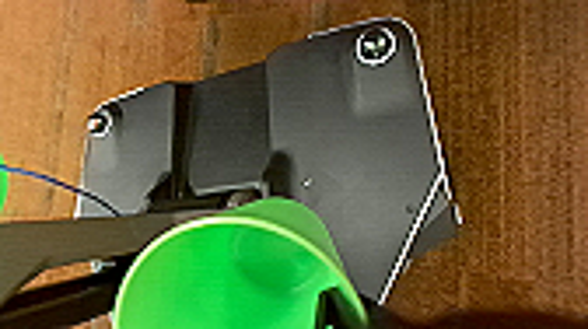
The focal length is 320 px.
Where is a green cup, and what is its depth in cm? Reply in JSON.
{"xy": [236, 271], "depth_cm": 17.5}
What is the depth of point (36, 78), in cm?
119.4
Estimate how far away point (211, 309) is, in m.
0.16
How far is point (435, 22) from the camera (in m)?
0.69
